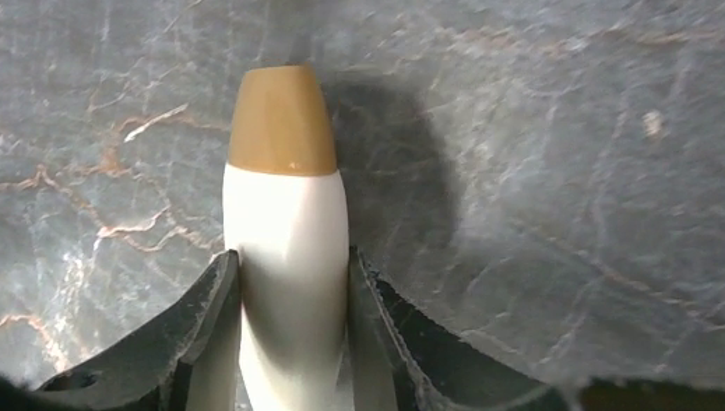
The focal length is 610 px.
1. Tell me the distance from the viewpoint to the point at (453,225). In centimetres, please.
15.9 centimetres
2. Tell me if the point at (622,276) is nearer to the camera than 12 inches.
Yes
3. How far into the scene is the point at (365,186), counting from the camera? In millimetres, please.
171 millimetres
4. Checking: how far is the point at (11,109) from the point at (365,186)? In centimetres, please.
18.1 centimetres
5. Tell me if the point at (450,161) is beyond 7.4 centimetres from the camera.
Yes
